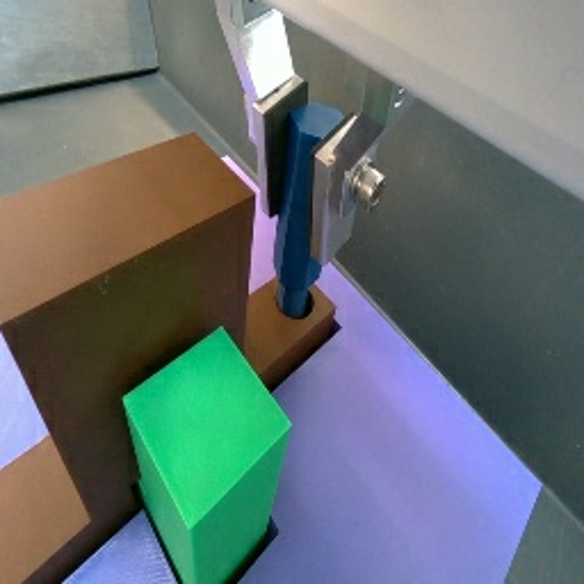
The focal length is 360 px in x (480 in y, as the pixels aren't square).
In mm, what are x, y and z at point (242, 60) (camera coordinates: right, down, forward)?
(-14, -59, 120)

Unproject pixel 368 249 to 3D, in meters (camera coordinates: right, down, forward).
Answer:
(0.064, -0.024, 0.274)

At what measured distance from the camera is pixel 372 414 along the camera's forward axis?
15.8 cm

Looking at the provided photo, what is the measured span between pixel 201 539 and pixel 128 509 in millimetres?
54

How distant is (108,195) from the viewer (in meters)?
0.08

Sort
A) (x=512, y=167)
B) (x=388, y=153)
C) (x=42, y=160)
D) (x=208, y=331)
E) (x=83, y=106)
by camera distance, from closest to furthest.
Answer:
(x=208, y=331)
(x=512, y=167)
(x=388, y=153)
(x=42, y=160)
(x=83, y=106)

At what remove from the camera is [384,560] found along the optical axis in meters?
0.13

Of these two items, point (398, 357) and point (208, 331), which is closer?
point (208, 331)

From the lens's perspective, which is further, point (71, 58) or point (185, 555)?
point (71, 58)

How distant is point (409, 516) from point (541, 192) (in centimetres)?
15.5

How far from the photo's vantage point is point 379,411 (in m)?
0.16

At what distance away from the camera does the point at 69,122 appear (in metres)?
0.34

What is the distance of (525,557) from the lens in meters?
0.19

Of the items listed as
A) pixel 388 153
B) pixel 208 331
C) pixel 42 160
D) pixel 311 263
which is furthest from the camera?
pixel 42 160

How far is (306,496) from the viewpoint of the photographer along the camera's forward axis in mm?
135

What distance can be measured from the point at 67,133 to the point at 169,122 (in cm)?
9.6

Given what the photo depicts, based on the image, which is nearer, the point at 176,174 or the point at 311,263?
the point at 176,174

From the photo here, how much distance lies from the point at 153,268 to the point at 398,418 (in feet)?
0.40

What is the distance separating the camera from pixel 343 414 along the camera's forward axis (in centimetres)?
15.6

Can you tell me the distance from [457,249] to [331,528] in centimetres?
16.3

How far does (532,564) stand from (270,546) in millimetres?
156

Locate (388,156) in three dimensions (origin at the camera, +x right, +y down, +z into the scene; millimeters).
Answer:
(74, -73, 254)

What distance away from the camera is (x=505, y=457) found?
156mm
